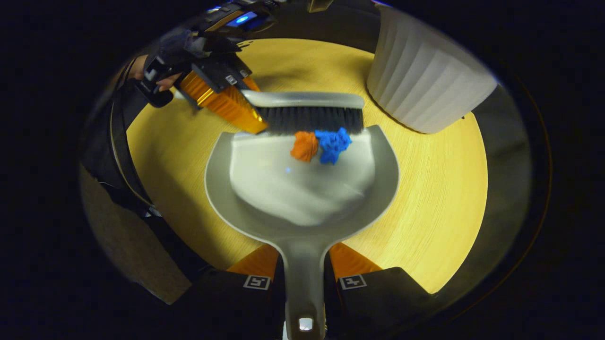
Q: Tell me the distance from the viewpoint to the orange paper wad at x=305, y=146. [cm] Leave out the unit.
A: 18.1
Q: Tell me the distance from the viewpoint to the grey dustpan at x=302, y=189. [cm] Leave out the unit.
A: 17.6
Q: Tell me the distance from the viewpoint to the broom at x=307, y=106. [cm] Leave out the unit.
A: 16.7
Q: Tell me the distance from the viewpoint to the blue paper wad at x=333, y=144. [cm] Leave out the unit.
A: 18.0
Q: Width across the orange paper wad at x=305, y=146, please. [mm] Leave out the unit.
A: 30
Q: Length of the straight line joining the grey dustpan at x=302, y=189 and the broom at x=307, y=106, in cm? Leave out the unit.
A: 11.4
